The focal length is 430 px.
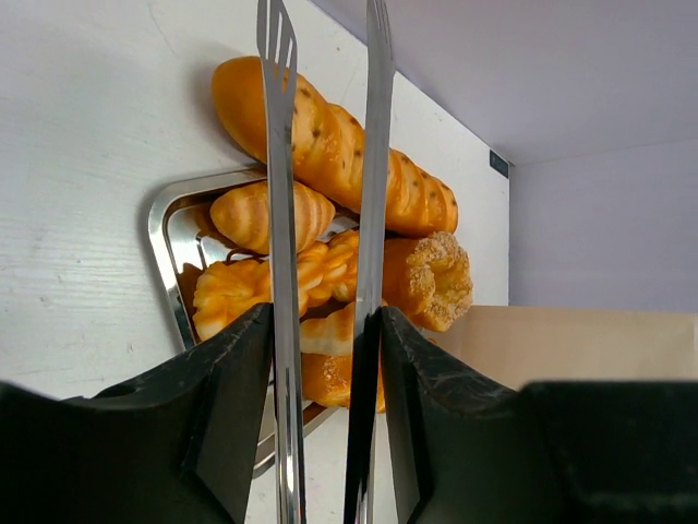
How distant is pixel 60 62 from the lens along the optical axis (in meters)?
0.272

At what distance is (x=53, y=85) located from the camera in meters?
0.269

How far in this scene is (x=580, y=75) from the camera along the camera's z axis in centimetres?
58.6

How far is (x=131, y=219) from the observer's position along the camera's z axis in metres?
0.304

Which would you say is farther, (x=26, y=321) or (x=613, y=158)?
(x=613, y=158)

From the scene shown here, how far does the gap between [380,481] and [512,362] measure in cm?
22.0

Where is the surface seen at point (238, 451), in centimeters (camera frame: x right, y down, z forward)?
(-2.3, 4.1, 9.4)

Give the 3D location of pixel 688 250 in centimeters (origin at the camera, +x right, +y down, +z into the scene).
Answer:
(61.9, -2.8, 75.3)

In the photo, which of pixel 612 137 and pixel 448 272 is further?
pixel 612 137

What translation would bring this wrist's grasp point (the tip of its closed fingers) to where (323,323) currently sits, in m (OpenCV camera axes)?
(-0.011, 0.036, 0.242)

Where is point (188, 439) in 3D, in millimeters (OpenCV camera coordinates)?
(-23, 26, 65)

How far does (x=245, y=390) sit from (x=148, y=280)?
24.4 centimetres

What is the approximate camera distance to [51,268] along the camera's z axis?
10.51 inches

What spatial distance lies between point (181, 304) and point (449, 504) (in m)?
0.298

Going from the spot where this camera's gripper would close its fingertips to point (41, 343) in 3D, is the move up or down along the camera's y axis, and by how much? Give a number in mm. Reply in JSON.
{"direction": "down", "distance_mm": 31}

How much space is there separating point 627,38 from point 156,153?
548 mm

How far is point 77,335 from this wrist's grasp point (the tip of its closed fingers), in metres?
0.212

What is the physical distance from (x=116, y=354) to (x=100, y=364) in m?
0.011

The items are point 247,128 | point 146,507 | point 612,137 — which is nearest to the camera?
point 146,507

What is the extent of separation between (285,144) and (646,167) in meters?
0.888

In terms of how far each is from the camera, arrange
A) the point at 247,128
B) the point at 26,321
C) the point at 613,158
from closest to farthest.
the point at 26,321, the point at 247,128, the point at 613,158

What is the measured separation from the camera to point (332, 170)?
0.392 m

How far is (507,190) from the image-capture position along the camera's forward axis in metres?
0.906

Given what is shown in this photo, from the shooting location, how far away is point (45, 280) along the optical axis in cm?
26.4

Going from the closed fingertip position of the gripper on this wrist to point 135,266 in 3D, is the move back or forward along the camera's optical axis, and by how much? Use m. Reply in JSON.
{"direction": "forward", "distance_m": 0.157}

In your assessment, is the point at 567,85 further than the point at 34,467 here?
Yes

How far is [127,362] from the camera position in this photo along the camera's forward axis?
0.300 m
